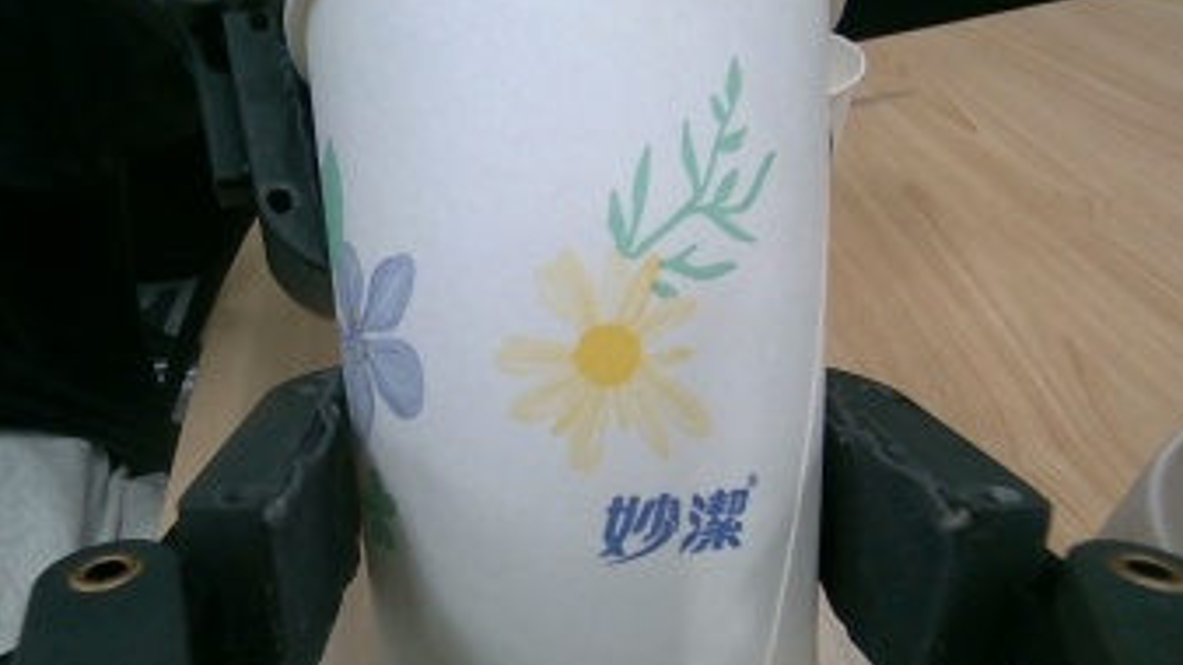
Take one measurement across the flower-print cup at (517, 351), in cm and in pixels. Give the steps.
True size ≈ 5.2 cm
Endpoints: (344, 351), (820, 351)
Apparent size = 820 - 344 = 476 px
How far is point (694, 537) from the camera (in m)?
0.078
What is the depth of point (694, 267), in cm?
7.3
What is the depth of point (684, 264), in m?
0.073
